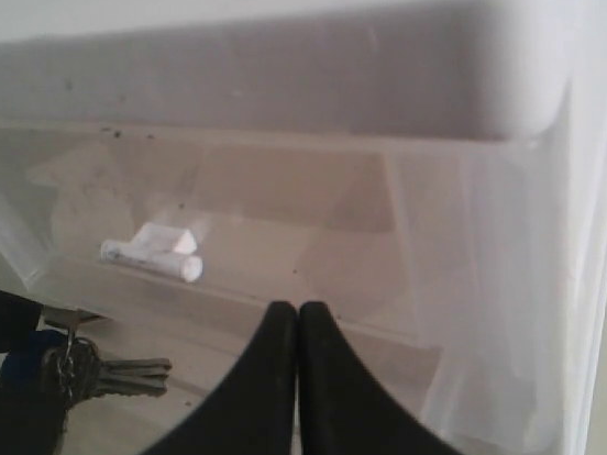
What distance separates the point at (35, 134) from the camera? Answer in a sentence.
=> The point at (35, 134) lies at roughly 13.3 centimetres from the camera.
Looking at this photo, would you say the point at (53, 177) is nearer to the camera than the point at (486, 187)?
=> No.
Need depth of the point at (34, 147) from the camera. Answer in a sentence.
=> Along the camera's viewing axis, the point at (34, 147) is 14.0 centimetres out.
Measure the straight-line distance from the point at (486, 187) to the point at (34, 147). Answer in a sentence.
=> Going straight from the point at (486, 187) to the point at (34, 147) covers 11.4 centimetres.
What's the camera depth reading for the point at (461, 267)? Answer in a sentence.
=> The z-distance from the camera to the point at (461, 267) is 9.6 centimetres.
